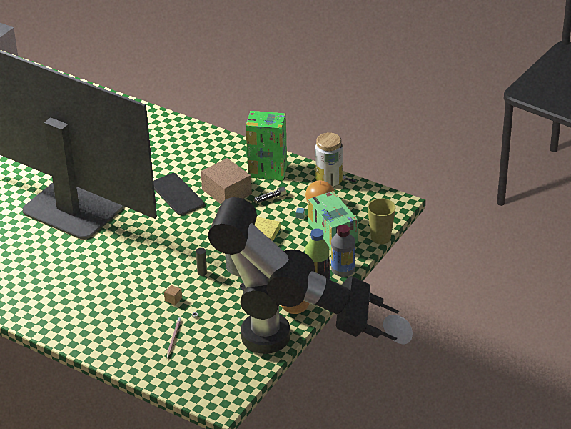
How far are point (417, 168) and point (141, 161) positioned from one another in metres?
2.049

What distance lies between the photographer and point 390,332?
338.0cm

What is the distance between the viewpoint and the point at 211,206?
390.5 cm

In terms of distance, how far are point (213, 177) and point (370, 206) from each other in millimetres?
424

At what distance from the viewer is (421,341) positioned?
189.91 inches

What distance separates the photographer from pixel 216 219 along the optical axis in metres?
3.303

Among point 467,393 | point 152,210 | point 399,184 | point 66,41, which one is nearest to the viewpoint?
point 152,210

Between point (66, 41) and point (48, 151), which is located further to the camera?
point (66, 41)

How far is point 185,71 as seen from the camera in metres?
6.033

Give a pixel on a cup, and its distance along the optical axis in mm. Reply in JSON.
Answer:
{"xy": [381, 219], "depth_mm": 3714}

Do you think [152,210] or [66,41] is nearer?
[152,210]

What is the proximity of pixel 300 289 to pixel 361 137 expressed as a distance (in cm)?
244.8

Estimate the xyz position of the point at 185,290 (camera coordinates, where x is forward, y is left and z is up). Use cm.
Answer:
(365.7, 23.8, -18.2)

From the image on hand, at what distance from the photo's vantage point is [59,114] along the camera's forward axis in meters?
3.714

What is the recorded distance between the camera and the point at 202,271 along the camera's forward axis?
3.687 metres

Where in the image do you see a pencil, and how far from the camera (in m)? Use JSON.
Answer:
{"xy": [173, 337], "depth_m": 3.523}

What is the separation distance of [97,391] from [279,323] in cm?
134.9

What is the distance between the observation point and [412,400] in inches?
182.19

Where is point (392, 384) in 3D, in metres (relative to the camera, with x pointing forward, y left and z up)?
(4.681, -0.328, -0.518)
